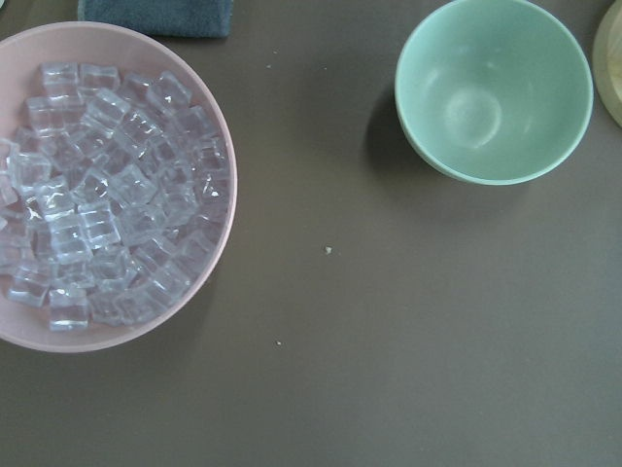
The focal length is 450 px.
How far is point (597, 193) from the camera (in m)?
0.355
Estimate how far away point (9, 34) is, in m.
0.379
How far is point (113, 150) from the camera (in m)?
0.310
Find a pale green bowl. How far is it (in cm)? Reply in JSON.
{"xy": [494, 92], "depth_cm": 35.5}
